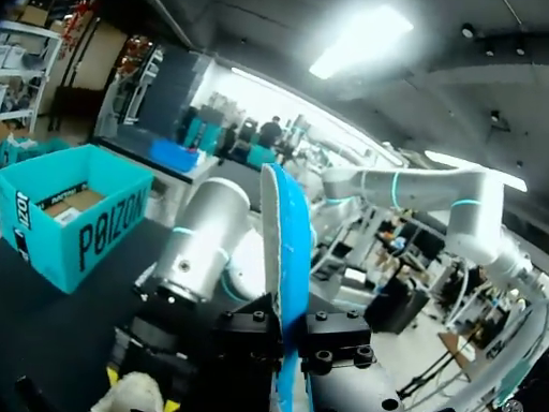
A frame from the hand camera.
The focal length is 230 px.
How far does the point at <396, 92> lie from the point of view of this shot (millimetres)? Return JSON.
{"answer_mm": 3058}
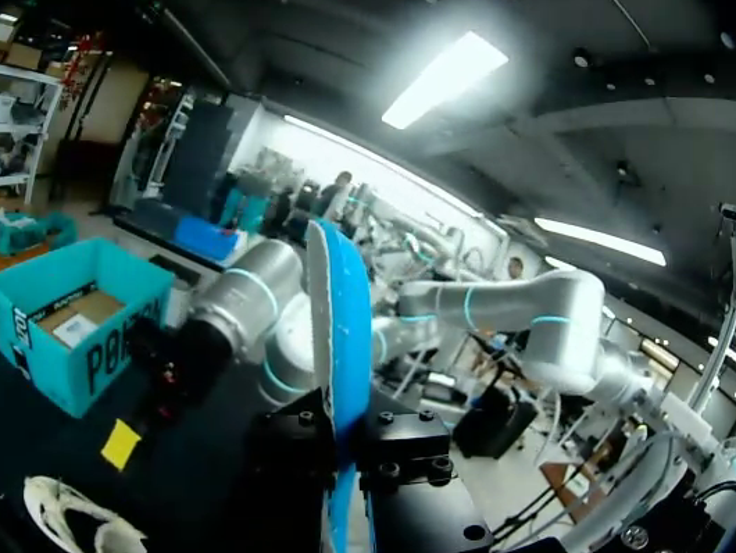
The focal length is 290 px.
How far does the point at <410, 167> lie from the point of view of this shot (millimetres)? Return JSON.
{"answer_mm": 4534}
